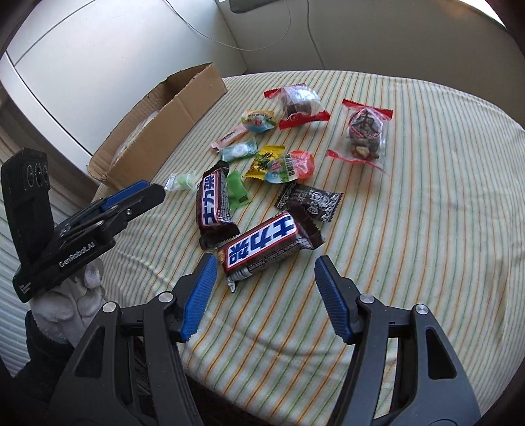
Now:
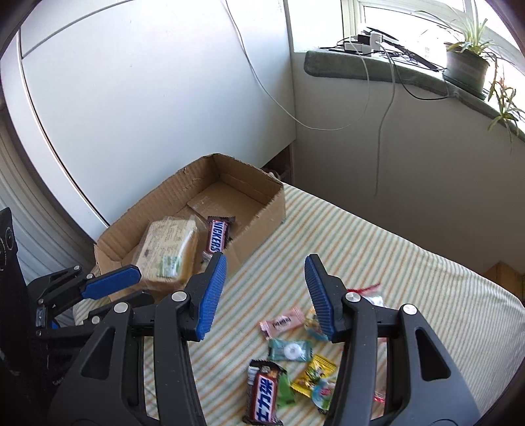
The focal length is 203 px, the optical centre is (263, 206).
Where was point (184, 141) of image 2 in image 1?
[146, 84]
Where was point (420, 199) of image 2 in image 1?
hidden
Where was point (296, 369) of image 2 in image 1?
[246, 166]
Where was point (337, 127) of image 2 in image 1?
[275, 43]
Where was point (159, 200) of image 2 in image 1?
[133, 120]
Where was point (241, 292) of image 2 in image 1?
[196, 137]
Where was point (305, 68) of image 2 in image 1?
[232, 9]
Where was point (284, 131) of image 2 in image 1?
[233, 64]
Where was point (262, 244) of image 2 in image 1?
[210, 108]
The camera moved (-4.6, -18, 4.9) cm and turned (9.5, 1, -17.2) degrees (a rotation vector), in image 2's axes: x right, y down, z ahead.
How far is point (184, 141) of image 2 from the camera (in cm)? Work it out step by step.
In image 1: (146, 84)
Lens distortion: too large to triangulate
Estimated depth ≈ 36.1 cm
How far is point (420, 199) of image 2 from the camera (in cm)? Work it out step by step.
In image 1: hidden, so can't triangulate
Estimated depth ≈ 47.2 cm
